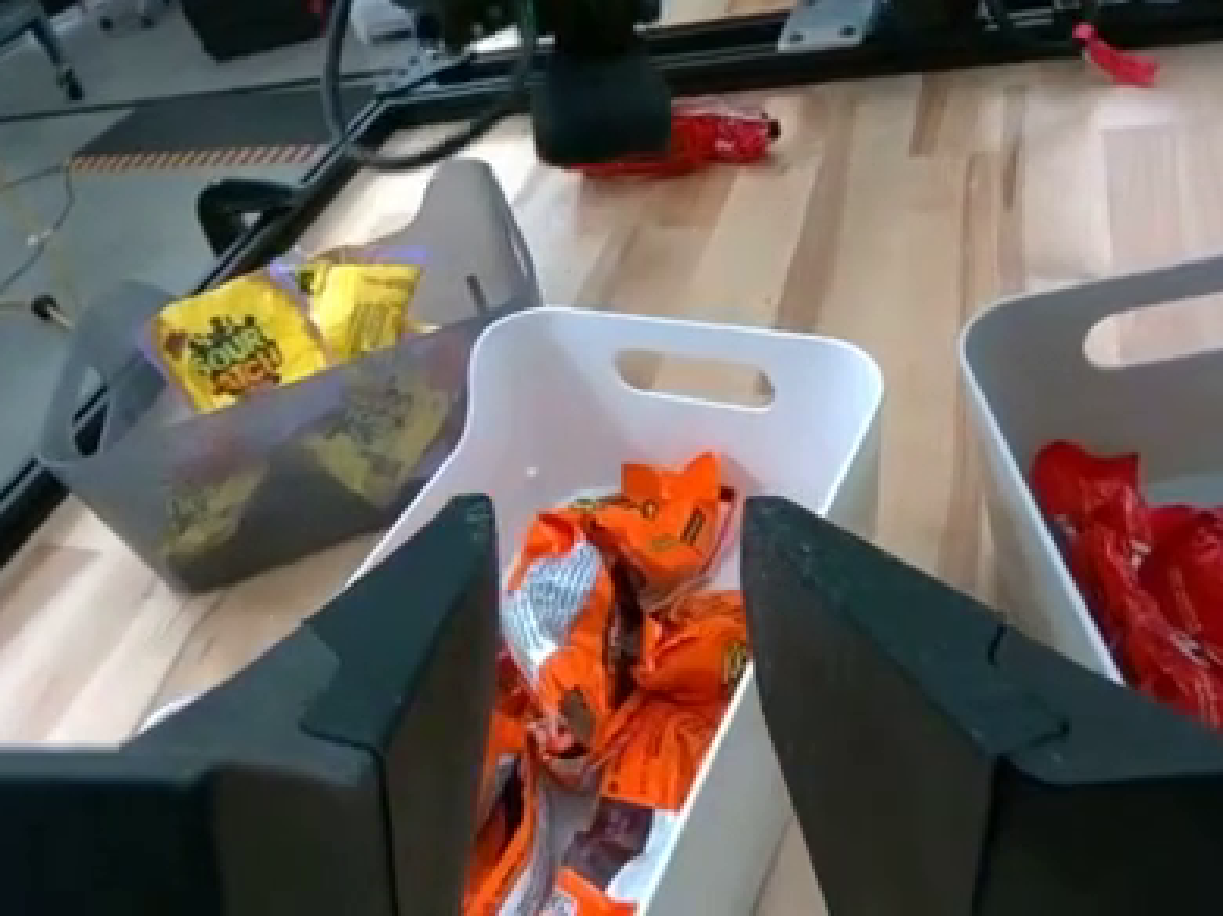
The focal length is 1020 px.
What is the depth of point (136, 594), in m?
0.417
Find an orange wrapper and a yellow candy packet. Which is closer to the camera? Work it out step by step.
Orange wrapper: pixel (697, 644), depth ≈ 28.0 cm
Yellow candy packet: pixel (239, 346), depth ≈ 41.9 cm
Comparison: 28.0 < 41.9
Closer: orange wrapper
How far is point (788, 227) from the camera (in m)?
0.493
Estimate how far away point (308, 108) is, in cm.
343.3
